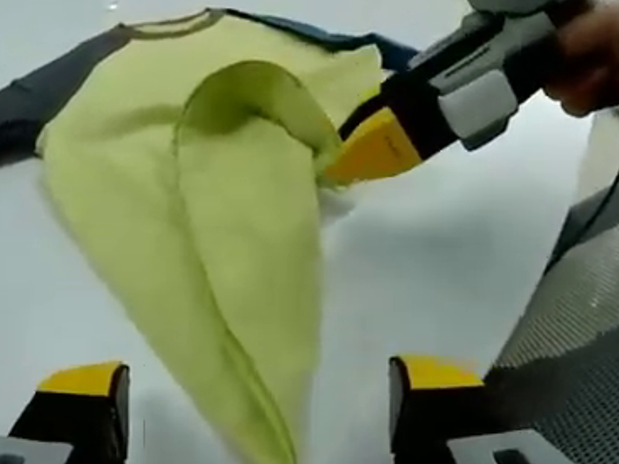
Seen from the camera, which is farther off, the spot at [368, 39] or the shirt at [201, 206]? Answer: the spot at [368, 39]
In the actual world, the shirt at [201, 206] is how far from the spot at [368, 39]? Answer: 0.275 meters
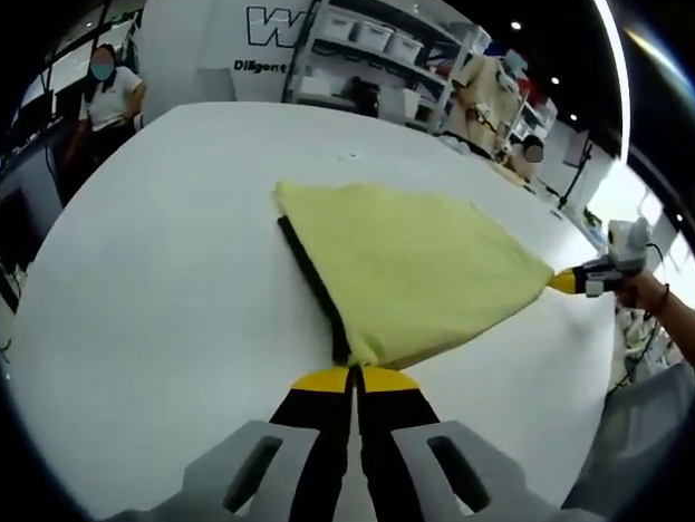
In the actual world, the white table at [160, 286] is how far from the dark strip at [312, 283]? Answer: 0.119 meters
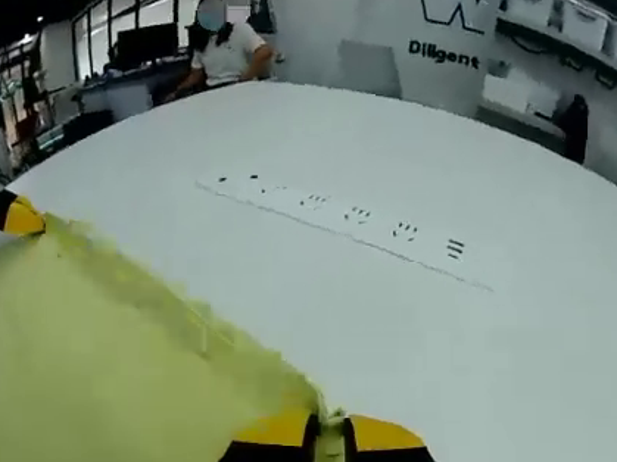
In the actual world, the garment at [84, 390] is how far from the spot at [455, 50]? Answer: 2.485 meters
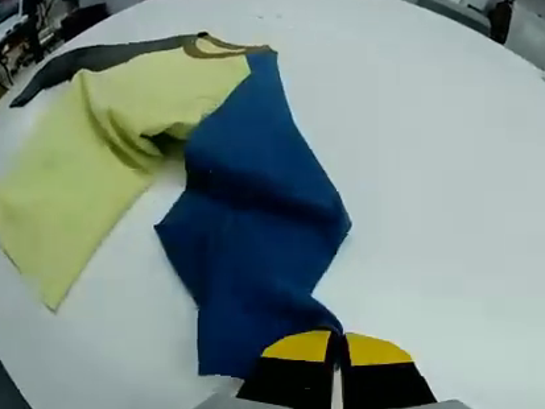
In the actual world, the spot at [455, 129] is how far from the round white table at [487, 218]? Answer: 0.124 meters
